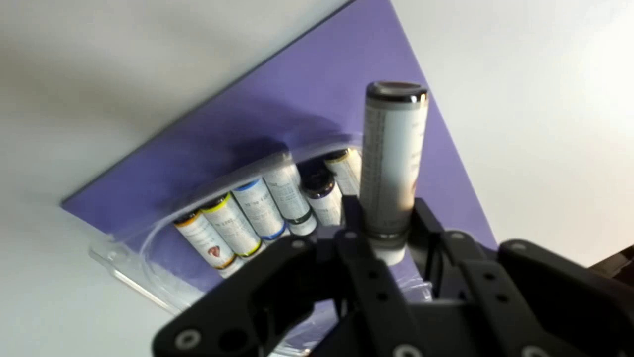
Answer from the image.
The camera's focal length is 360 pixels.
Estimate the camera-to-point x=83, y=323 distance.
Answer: approximately 13.8 inches
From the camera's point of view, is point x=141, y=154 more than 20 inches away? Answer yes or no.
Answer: no
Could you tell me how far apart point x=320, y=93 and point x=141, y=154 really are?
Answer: approximately 5.0 inches
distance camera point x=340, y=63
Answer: approximately 9.0 inches
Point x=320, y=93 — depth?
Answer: approximately 9.4 inches
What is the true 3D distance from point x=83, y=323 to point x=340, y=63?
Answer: approximately 13.5 inches
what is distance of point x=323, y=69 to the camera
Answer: approximately 9.0 inches
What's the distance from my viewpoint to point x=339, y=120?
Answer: approximately 10.0 inches
